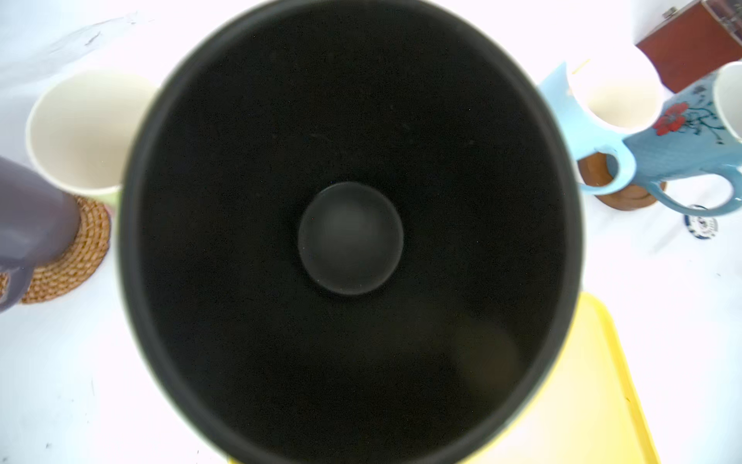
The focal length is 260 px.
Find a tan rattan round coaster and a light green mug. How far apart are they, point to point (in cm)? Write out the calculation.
Tan rattan round coaster: at (60, 276), depth ~ 23.1 cm
Light green mug: at (86, 116), depth ~ 17.5 cm
Offset across the image ~ 13.9 cm
Depth offset = 23.1 - 17.5 = 5.6 cm
Straight-line distance = sqrt(offset across the image**2 + depth offset**2) = sqrt(13.9**2 + 5.6**2) = 15.0 cm
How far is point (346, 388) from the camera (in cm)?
7.6
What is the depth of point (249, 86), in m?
0.063
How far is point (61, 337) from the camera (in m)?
0.225
